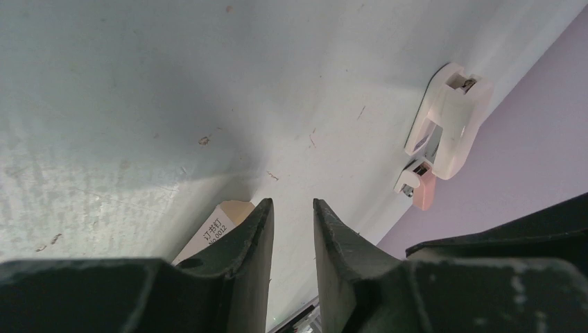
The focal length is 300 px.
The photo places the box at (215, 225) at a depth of 14.1 centimeters.
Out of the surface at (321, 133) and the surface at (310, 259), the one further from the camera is the surface at (310, 259).
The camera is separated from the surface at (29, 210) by 8.3 centimeters.
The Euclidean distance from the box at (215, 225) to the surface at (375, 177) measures 20.4 centimeters.
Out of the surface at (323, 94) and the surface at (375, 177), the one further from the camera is the surface at (375, 177).
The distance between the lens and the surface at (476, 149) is 59.6 centimeters.
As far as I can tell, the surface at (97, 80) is 7.2 centimeters from the camera.
